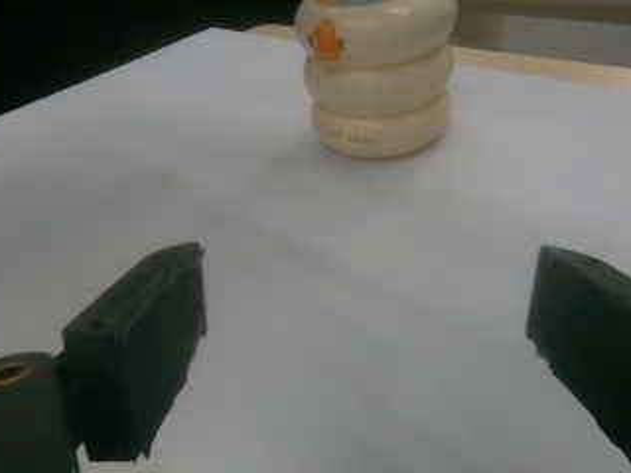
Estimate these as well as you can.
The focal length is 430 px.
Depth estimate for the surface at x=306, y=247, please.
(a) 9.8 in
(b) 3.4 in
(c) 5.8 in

a

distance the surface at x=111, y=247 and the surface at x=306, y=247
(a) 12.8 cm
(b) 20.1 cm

a

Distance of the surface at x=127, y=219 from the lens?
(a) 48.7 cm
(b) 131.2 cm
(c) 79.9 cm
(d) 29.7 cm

d

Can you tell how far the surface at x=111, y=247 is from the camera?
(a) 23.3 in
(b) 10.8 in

b

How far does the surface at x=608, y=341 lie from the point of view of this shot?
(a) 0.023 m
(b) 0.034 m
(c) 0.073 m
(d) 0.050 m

c

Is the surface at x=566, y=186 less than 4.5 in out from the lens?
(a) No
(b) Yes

a

